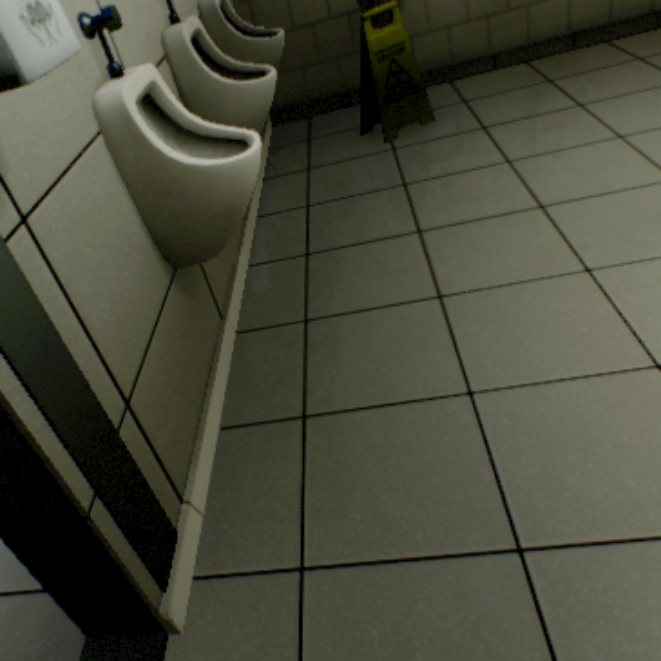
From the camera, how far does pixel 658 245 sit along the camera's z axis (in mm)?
2156

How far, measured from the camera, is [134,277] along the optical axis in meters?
1.45

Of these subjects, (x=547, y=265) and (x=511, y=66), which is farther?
(x=511, y=66)

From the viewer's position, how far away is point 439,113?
12.0 ft

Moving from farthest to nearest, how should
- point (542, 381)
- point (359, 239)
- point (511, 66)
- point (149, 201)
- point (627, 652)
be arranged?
point (511, 66)
point (359, 239)
point (542, 381)
point (149, 201)
point (627, 652)

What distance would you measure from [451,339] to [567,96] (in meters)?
2.16

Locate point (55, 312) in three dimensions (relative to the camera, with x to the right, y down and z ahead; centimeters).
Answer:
(-54, -4, 107)

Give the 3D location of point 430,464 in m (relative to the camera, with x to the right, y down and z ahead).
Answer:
(0.25, 0.35, 1.61)

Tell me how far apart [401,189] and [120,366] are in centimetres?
200

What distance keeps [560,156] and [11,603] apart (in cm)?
281

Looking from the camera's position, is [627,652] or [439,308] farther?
[439,308]

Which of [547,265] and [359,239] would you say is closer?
[547,265]

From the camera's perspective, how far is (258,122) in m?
2.26

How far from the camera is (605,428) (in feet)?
5.25

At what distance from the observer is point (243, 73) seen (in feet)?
7.71

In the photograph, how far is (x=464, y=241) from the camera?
243 cm

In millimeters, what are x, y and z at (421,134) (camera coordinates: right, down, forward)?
(515, -1159, 3436)

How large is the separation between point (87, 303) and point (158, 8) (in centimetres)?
141

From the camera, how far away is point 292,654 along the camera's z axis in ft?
4.23

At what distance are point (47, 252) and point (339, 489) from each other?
3.18ft

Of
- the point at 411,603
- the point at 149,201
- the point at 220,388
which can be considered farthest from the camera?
the point at 220,388

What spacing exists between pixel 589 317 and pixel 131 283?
1411mm

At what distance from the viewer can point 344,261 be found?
8.22 ft
